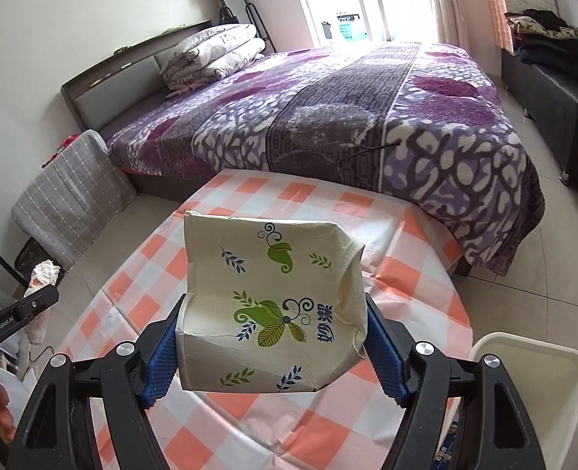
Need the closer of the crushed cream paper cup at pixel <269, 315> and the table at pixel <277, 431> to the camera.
crushed cream paper cup

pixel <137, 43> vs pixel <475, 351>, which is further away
pixel <137, 43>

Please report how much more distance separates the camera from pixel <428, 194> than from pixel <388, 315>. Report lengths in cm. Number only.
11.8

